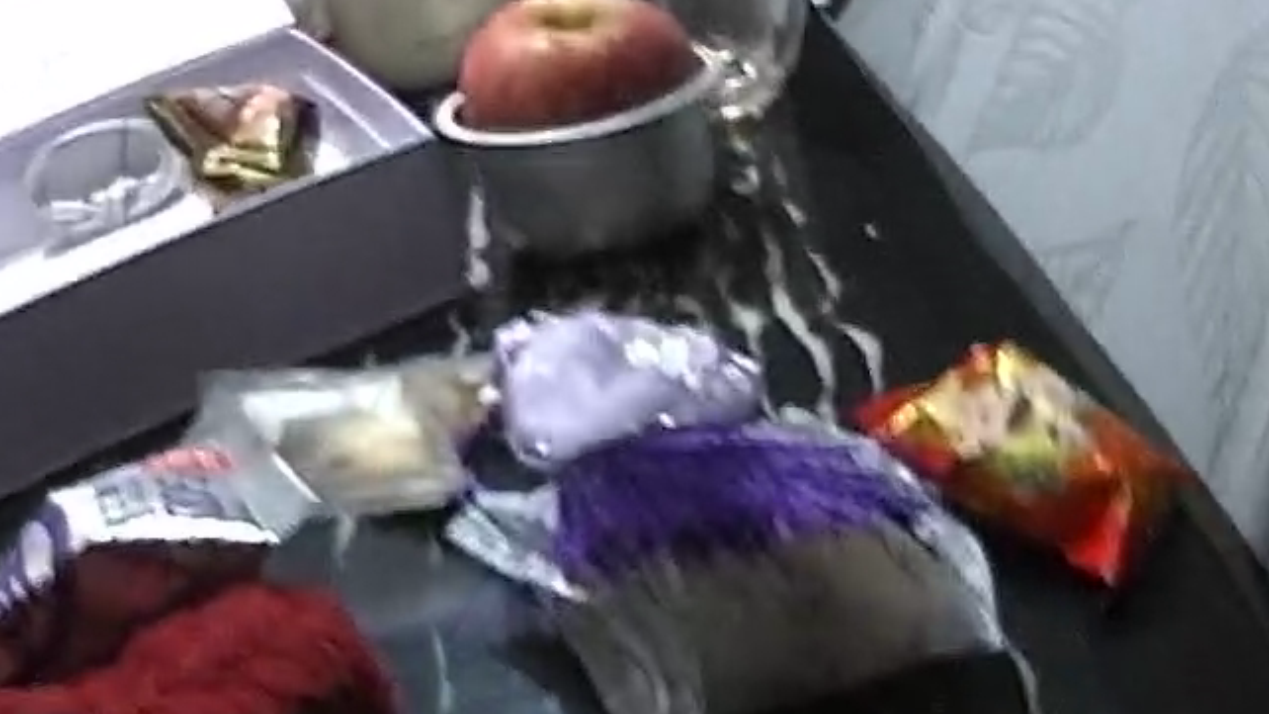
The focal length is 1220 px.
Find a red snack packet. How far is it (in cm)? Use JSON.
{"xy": [1046, 467], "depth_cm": 25.1}
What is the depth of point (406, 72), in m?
0.574
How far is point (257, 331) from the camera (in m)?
0.378
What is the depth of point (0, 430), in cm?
35.0
